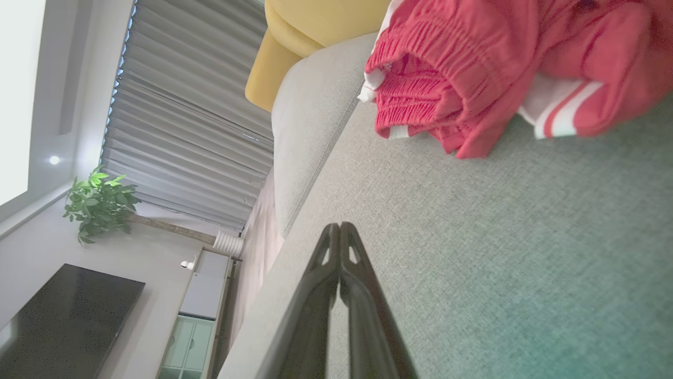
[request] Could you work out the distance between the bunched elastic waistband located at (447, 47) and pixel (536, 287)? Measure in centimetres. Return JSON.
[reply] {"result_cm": 10.7}
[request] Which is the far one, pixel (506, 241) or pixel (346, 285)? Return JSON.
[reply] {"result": "pixel (506, 241)"}
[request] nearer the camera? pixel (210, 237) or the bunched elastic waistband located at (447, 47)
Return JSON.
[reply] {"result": "bunched elastic waistband located at (447, 47)"}
